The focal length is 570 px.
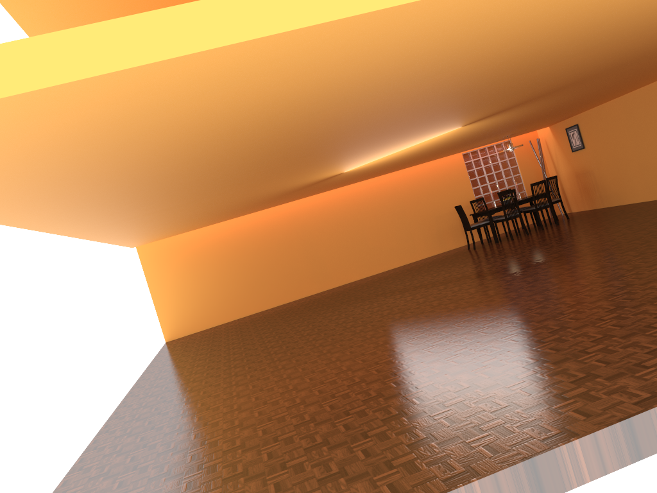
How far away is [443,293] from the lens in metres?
6.24

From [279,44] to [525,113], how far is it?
18.9ft

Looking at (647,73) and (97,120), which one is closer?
(97,120)

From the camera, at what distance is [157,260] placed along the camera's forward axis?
32.7 ft

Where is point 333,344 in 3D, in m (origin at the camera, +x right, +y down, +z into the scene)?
(0.04, 0.91, 5.29)

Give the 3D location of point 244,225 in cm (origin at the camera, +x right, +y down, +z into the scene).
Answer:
(-151, -38, 1025)

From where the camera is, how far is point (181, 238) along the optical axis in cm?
1004

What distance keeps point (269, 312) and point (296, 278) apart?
3.35 ft

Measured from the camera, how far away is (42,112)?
2.02 meters

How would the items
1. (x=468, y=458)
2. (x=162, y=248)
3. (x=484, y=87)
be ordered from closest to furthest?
(x=468, y=458), (x=484, y=87), (x=162, y=248)

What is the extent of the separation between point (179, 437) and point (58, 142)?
2.16 m

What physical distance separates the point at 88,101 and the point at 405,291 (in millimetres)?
5682

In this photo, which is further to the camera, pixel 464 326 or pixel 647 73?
pixel 647 73

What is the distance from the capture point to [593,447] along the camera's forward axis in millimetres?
2130

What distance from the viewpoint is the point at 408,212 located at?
1081cm

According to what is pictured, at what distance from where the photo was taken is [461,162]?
11037mm

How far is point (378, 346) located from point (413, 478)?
2.43 metres

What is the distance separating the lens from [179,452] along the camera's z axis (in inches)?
135

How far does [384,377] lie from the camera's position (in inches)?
146

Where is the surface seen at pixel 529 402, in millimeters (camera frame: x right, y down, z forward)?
(914, 710, 2587)

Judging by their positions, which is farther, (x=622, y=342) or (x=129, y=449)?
(x=129, y=449)

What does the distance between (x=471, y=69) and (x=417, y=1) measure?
1.56 meters

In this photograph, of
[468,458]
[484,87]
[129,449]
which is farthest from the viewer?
[484,87]
